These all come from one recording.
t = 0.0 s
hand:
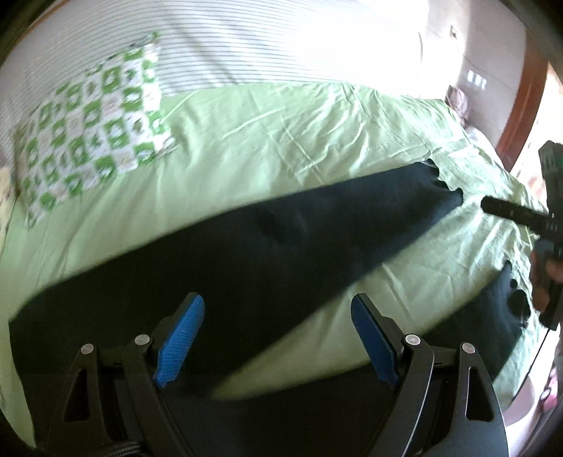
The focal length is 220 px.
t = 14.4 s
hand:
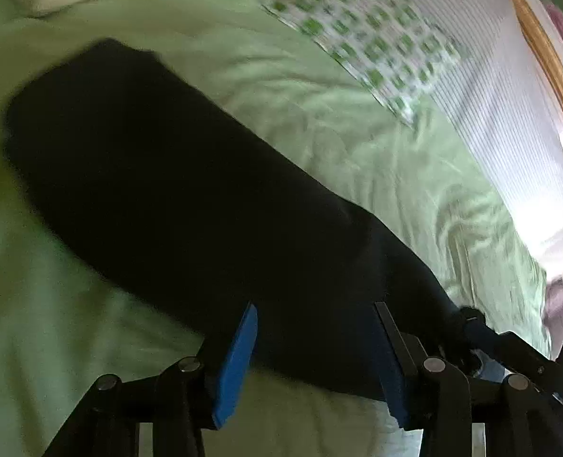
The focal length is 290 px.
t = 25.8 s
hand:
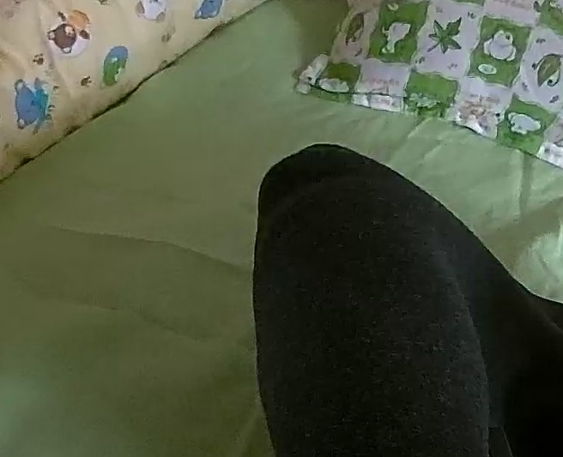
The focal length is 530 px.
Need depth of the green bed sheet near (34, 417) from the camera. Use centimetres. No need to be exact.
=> 19
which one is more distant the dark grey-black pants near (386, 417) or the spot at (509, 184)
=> spot at (509, 184)
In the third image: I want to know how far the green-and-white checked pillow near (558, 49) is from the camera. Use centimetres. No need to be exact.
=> 31
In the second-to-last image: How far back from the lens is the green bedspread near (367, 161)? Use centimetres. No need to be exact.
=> 35
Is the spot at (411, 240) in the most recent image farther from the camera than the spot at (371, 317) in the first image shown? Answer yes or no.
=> Yes
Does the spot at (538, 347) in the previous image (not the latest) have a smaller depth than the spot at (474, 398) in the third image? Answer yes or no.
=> No
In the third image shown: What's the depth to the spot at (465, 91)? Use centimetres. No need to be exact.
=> 34
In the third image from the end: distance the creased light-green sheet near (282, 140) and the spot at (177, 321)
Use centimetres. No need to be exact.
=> 31
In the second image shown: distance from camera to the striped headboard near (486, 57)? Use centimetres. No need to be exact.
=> 42
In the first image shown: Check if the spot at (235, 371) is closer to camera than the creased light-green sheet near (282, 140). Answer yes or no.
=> Yes
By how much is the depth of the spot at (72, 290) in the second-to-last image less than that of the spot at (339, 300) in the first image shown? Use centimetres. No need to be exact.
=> 8
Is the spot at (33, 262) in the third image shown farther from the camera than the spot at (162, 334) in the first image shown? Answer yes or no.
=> Yes
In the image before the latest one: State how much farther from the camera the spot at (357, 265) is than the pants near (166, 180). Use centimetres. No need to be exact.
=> 7
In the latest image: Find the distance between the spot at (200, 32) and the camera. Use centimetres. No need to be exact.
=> 39
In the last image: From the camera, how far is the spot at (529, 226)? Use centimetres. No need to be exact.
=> 29
